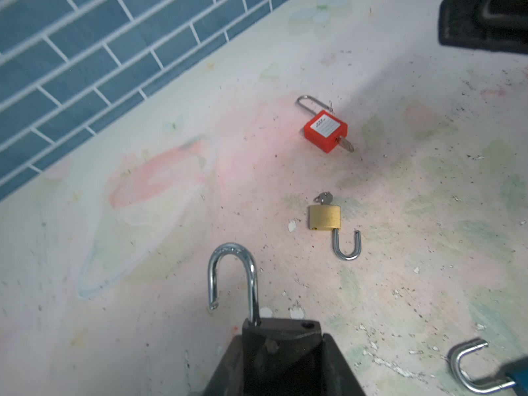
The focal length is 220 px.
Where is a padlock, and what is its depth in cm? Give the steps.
Pixel: (325, 129)
Edge pixels: (309, 140), (334, 116)
Apparent span = sqrt((334 - 309)^2 + (140 - 116)^2) = 35 px
Actual span: about 4.5 cm
Depth = focal length * actual span / apparent span = 220 * 4.5 / 35 = 28.3 cm
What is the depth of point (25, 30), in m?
0.33
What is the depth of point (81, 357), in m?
0.26
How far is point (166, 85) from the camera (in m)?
0.45
